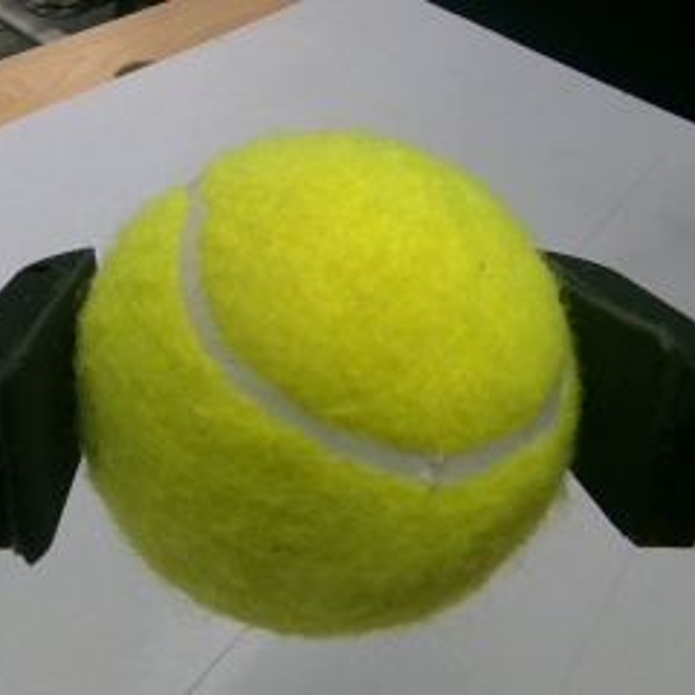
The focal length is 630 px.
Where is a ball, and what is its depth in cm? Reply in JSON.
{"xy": [328, 377], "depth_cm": 5.3}
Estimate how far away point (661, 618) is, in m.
0.232
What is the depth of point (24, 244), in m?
0.316
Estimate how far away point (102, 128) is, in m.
0.383
